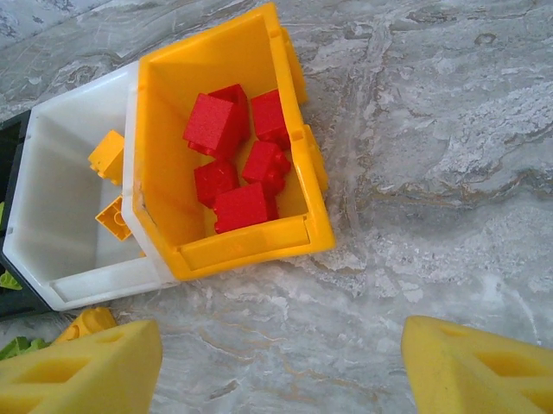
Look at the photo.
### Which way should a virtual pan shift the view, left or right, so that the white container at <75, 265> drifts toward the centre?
Left.

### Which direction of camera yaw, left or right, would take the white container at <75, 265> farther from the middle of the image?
Right.

